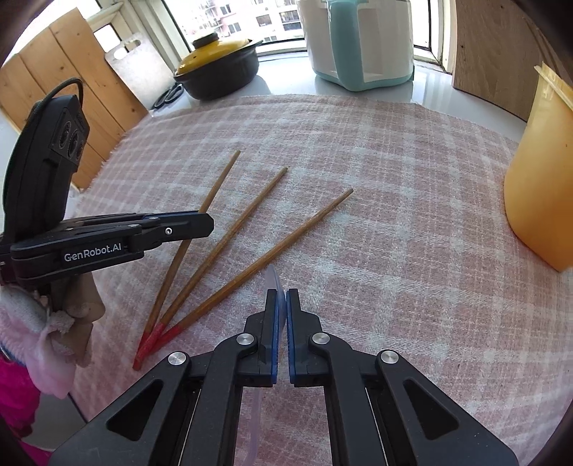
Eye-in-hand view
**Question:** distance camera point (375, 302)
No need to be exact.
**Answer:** about 0.13 m

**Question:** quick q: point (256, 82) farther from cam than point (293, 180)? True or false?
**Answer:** true

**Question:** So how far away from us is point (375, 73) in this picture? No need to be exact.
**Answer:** about 0.21 m

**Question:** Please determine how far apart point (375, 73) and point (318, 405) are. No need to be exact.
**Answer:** about 0.35 m

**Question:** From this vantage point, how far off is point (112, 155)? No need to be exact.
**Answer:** about 0.37 m

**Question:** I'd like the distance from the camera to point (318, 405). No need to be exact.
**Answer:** about 0.11 m

